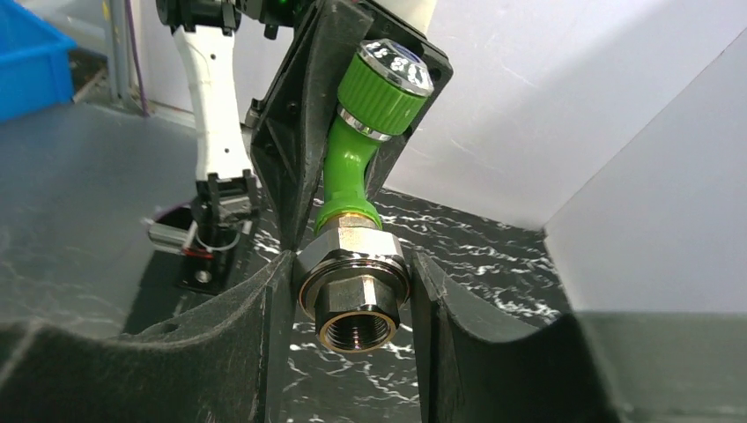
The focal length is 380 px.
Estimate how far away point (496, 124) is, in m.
0.821
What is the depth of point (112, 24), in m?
0.627
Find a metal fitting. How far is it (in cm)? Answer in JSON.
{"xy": [351, 277], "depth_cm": 12.2}
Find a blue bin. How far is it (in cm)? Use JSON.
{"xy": [34, 68], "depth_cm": 59.9}
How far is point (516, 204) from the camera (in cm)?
98.8
